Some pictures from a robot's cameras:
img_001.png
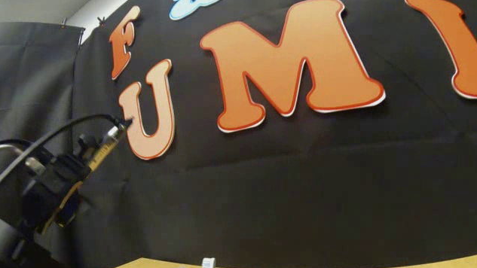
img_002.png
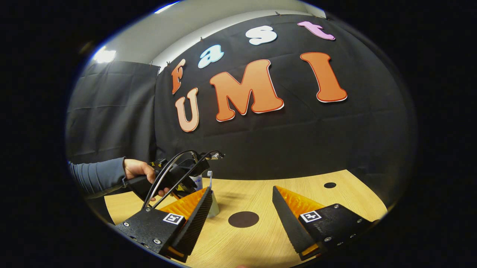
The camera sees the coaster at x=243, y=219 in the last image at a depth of 26.0 centimetres.
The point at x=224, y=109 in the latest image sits 57.0 centimetres from the camera.
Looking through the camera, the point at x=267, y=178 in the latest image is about 54.3 centimetres away.
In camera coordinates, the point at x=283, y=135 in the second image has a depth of 47.5 centimetres.
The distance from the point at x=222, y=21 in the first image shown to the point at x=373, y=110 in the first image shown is 40.8 centimetres.
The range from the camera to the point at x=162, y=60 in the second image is 86.3 centimetres.
